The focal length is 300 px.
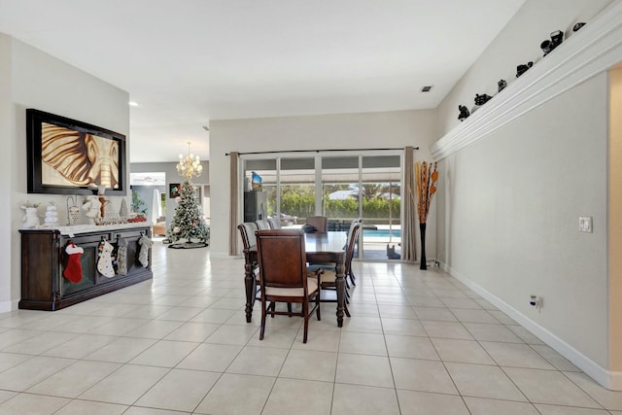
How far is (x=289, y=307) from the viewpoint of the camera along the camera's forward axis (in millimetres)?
3047

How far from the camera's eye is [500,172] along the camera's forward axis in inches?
135

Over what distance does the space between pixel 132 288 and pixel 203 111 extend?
12.1 feet

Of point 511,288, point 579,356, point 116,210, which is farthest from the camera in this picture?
point 116,210

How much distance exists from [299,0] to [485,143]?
9.27 ft

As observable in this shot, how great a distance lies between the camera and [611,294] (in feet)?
6.40

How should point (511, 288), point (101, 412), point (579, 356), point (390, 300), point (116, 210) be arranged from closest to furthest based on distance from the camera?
point (101, 412) → point (579, 356) → point (511, 288) → point (390, 300) → point (116, 210)

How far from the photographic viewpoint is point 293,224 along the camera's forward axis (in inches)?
268

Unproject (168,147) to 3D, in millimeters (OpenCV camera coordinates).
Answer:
(-4596, -1945, 9523)

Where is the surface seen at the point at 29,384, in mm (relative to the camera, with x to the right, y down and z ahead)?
(-1924, 1210, 2018)

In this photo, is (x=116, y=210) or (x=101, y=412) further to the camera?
(x=116, y=210)

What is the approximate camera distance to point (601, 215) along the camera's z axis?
2.00 meters

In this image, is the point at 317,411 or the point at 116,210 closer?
the point at 317,411

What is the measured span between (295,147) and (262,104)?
47.4 inches

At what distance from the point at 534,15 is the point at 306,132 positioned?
4.37 metres

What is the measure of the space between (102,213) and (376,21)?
178 inches

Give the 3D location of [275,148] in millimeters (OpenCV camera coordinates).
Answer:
(-805, -1345, 6691)

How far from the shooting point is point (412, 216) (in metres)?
6.16

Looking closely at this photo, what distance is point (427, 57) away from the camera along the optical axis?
4012mm

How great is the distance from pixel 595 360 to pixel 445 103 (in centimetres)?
466

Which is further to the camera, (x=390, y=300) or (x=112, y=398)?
(x=390, y=300)

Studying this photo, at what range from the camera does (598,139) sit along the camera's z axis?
6.65ft

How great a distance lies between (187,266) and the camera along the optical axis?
6137 mm
